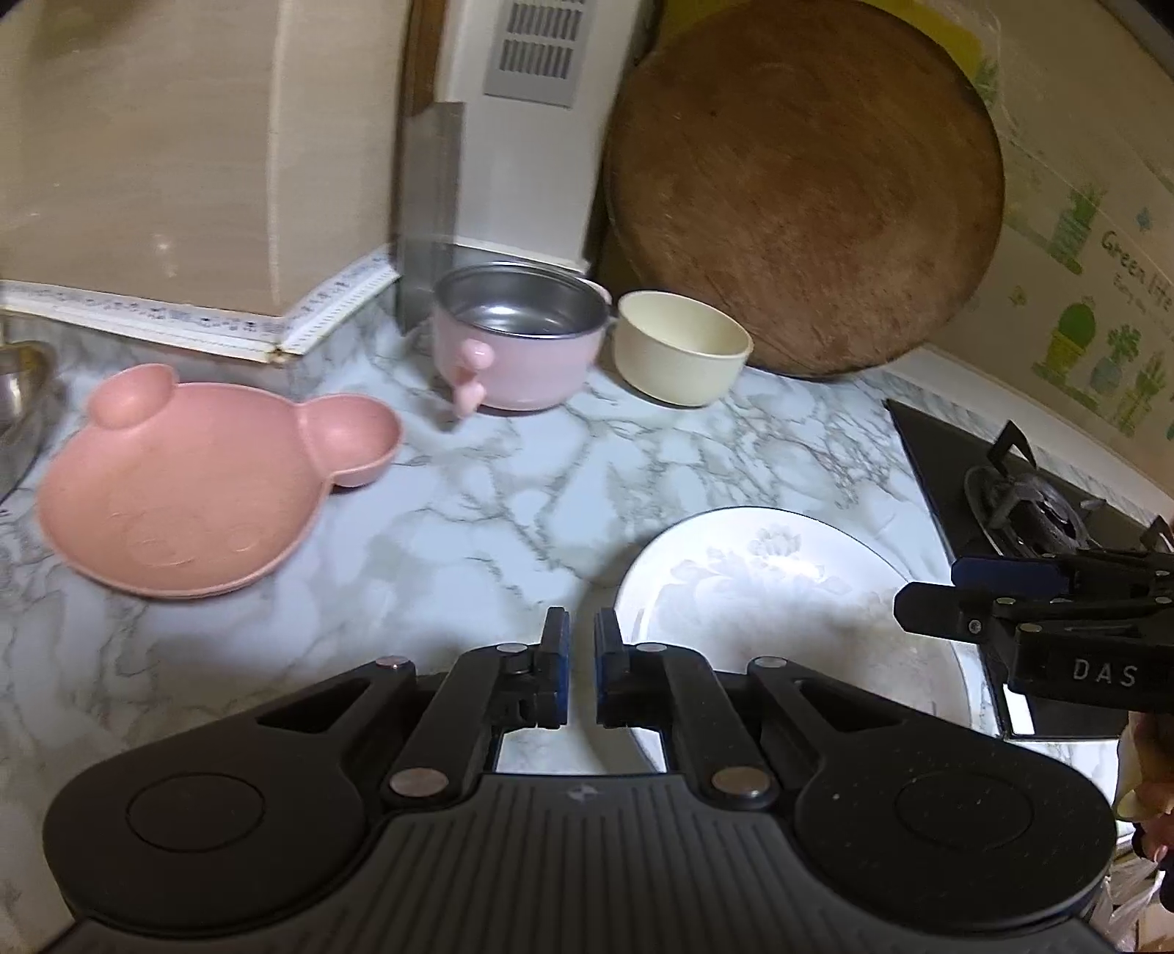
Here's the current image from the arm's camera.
Horizontal move in the image needed to bring the pink bear-shaped plate at (199, 485) to the pink handled bowl at (522, 338): right.
As the camera sees it, getting the round wooden board at (808, 191) to the pink bear-shaped plate at (199, 485) takes a move of 41.7 centimetres to the left, 25.1 centimetres down and 12.5 centimetres back.
Sliding the pink bear-shaped plate at (199, 485) over to the pink handled bowl at (522, 338) would move it in the image in this vertical direction: up.
